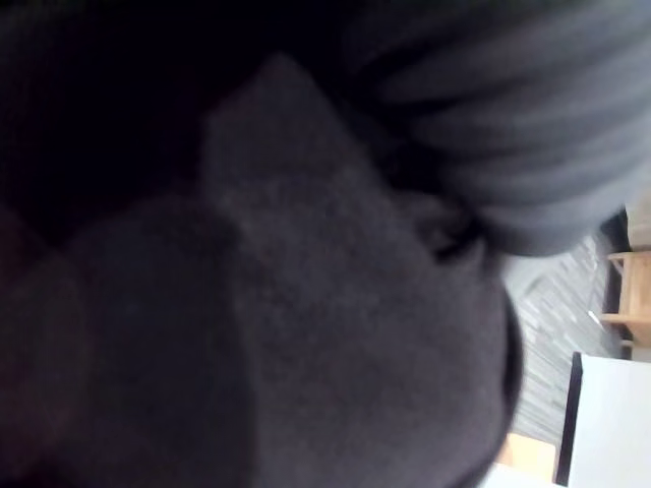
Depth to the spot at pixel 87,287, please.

7.9 centimetres.

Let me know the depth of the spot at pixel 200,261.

8.6 centimetres.

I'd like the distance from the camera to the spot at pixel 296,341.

8.4 centimetres.

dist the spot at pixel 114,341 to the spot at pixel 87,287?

2.6 centimetres.

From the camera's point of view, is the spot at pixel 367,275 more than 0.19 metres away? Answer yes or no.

No.

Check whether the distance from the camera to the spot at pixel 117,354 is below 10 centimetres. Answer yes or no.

Yes.

